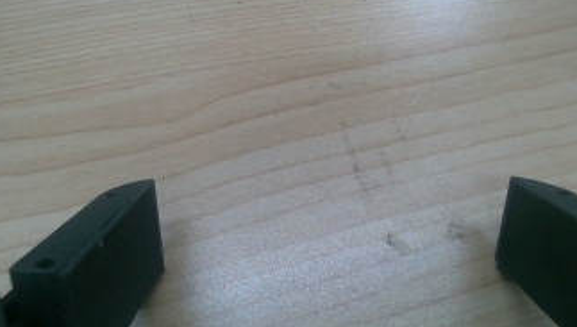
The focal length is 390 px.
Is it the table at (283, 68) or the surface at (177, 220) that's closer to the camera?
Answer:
the surface at (177, 220)
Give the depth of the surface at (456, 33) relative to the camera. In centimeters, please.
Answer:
14.3 centimeters
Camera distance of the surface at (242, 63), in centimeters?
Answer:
13.5 centimeters
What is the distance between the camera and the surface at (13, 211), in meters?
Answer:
0.109 meters
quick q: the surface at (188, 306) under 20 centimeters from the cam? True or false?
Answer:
true
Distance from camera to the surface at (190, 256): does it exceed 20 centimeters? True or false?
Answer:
false
